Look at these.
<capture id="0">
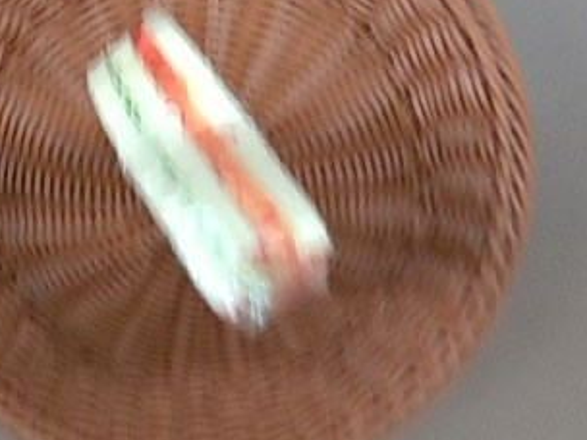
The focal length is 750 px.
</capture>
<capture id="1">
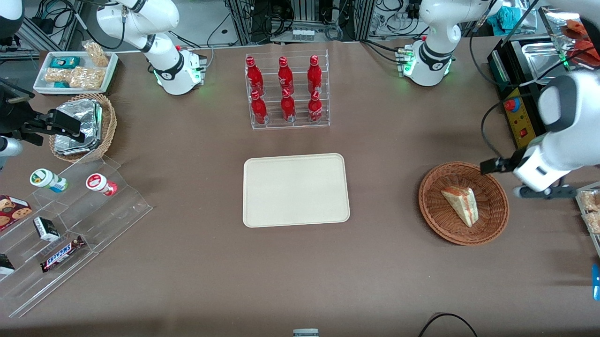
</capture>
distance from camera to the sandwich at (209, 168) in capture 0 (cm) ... 28.5
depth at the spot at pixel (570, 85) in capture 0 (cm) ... 38.5
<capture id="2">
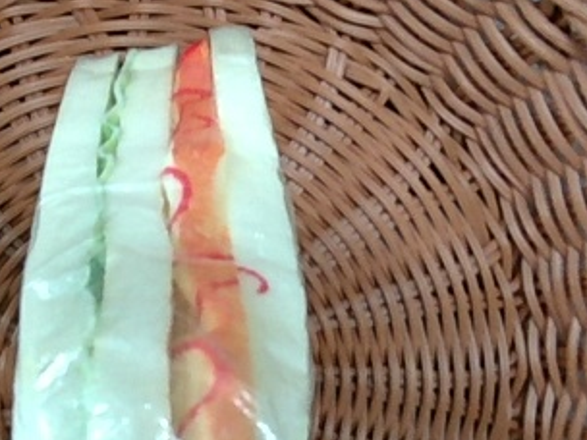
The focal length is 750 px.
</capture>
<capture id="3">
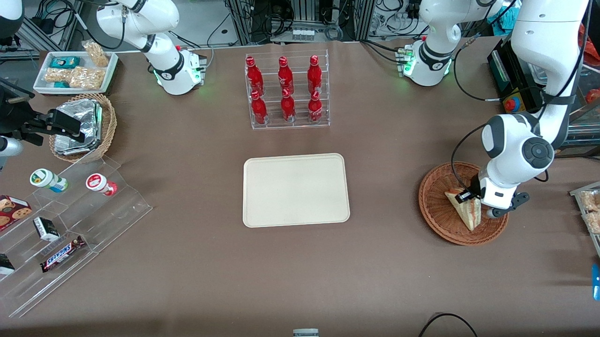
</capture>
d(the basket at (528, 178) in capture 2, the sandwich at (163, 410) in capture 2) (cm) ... 13.1
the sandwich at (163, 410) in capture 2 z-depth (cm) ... 12.3
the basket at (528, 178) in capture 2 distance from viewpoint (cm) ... 21.2
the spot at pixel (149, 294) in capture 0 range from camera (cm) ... 37.7
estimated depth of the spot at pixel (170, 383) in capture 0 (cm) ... 39.1
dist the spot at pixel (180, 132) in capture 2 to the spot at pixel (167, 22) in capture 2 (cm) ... 5.9
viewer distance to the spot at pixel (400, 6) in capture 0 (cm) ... 33.9
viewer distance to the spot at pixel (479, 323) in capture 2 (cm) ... 22.5
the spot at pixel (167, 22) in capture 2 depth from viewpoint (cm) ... 21.0
